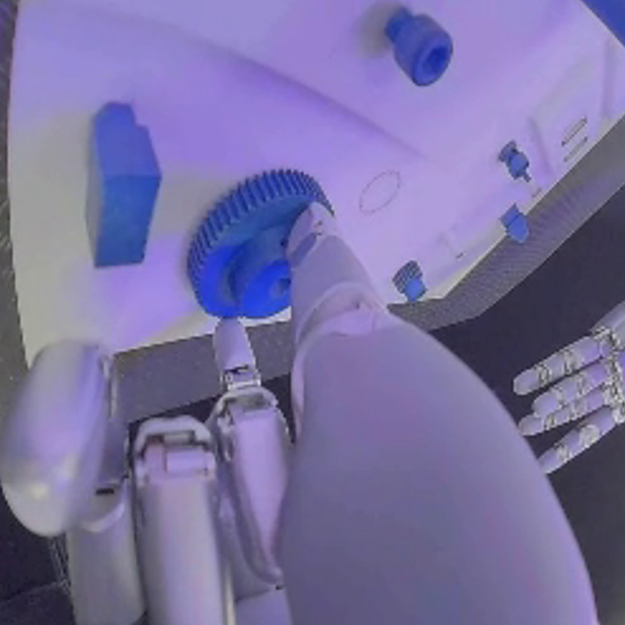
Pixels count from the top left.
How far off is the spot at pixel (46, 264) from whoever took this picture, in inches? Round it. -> Roughly 3 in
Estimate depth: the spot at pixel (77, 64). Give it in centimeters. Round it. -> Roughly 6 cm
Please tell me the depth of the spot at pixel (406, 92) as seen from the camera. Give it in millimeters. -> Roughly 102 mm
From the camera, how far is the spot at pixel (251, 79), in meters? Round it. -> Roughly 0.09 m
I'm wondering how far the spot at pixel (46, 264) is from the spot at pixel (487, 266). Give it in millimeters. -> Roughly 447 mm
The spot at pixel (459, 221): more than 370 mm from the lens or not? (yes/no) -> No
